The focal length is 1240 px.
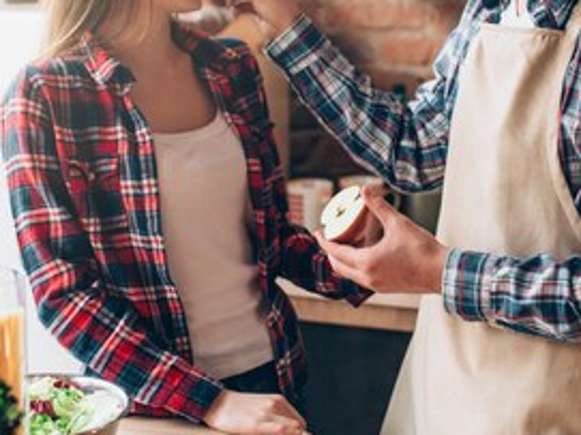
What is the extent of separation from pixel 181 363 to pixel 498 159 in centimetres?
51

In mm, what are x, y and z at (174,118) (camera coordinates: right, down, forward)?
(-181, -156, 1972)

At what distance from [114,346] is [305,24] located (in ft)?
2.10

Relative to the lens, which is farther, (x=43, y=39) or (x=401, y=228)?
(x=43, y=39)

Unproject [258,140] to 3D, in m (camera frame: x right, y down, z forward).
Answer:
(-0.05, -0.13, 2.02)

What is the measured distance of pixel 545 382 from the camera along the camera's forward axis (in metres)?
1.64

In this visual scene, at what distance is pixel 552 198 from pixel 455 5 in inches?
65.6

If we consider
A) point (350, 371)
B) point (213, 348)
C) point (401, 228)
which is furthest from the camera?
point (350, 371)

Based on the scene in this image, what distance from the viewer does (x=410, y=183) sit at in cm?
199

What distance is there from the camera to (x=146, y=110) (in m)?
1.95

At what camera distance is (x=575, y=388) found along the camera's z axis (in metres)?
1.63

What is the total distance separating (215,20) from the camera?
2.90 metres

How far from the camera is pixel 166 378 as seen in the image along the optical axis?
169cm

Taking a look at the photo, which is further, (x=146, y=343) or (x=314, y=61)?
(x=314, y=61)

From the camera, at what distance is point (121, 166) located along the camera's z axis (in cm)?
185

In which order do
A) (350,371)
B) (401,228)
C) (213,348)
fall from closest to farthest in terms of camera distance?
1. (401,228)
2. (213,348)
3. (350,371)

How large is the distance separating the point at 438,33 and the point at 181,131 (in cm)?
144

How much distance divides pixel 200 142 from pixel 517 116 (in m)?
0.53

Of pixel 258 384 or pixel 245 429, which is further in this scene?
pixel 258 384

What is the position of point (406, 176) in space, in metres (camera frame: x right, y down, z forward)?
(0.19, -0.07, 1.99)

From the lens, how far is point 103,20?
196 cm

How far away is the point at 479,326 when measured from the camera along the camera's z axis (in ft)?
5.52

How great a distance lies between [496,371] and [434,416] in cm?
14
